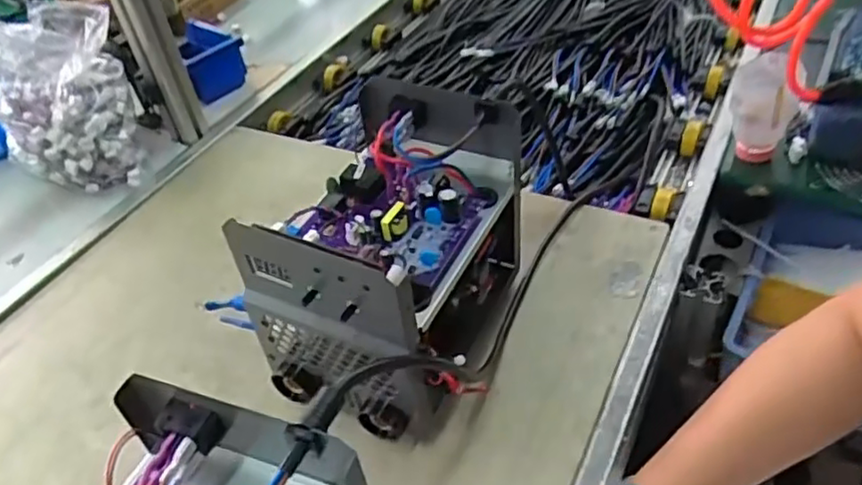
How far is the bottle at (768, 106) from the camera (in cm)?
71.5
